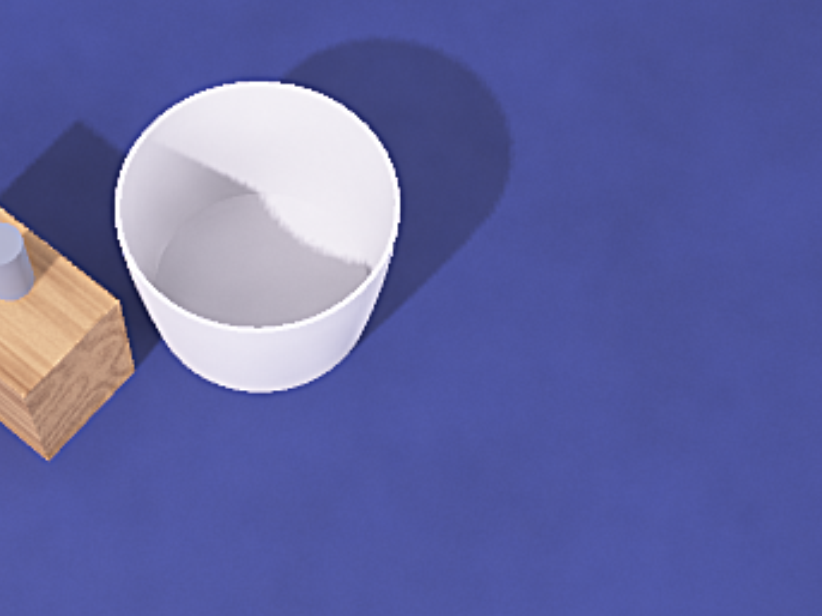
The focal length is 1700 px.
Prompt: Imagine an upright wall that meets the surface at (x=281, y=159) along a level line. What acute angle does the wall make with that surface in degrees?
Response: around 7°

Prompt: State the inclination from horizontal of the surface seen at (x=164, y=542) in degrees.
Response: around 0°

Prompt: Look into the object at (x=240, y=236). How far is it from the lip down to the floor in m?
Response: around 0.050 m

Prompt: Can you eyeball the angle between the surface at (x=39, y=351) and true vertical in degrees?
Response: around 90°

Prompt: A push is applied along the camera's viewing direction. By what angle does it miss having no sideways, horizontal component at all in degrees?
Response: around 26°

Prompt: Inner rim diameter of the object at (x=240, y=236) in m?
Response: around 0.071 m

